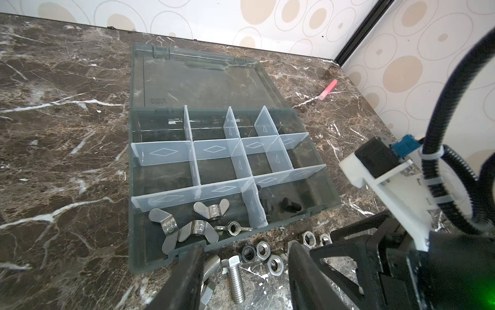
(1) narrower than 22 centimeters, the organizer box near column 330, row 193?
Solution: No
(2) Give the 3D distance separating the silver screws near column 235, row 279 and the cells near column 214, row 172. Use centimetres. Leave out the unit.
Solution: 14.4
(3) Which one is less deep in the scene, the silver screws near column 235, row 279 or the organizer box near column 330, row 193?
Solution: silver screws
